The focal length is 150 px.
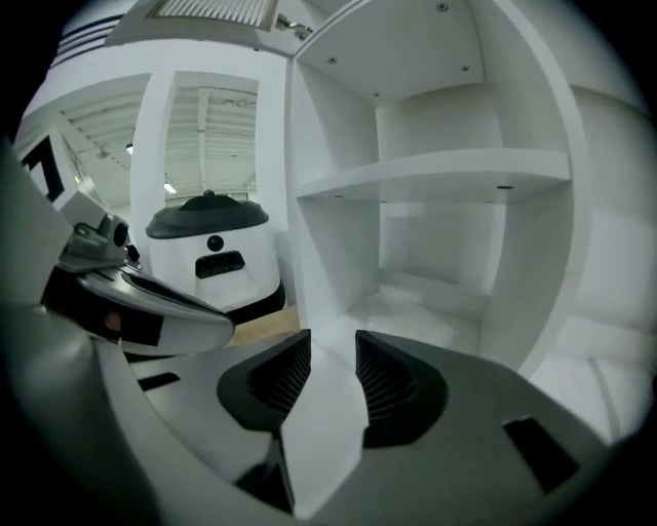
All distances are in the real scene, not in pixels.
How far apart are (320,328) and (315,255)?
0.149 m

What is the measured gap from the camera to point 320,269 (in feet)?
0.875

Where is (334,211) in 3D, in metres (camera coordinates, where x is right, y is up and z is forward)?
(0.007, 0.082, 0.261)

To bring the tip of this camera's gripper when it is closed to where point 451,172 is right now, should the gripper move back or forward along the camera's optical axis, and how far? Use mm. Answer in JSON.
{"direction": "back", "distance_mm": 31}

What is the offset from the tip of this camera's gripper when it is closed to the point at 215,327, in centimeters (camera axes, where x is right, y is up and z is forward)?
(-8.1, 0.0, -0.9)

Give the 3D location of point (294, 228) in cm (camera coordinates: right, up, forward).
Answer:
(-5.4, 4.5, 22.6)

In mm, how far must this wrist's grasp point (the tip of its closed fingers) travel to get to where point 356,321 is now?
224

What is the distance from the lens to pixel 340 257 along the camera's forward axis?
0.294m

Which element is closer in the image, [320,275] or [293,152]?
[293,152]

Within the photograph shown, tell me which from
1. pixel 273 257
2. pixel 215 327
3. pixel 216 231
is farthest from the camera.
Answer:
pixel 273 257

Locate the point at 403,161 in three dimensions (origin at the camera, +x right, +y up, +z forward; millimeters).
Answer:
(54, 70, 96)

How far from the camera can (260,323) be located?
1.440 feet

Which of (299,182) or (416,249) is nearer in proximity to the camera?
(299,182)

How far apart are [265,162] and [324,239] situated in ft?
3.609

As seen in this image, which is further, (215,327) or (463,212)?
(463,212)

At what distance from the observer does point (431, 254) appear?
326 mm

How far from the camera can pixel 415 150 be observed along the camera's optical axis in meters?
0.285

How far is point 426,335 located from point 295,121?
387mm

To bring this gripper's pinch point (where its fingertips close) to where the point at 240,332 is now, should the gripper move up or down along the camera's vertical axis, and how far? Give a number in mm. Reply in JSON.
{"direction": "down", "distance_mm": 164}

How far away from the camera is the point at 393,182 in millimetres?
121

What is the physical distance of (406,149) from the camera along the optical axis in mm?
300

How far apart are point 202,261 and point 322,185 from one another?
1.647ft

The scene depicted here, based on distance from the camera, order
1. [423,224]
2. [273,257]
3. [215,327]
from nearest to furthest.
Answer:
[215,327], [423,224], [273,257]

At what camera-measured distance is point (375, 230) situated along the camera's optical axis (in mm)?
359

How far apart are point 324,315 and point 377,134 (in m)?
0.435

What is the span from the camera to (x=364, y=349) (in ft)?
0.292

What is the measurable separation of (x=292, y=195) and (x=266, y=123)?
122.8 cm
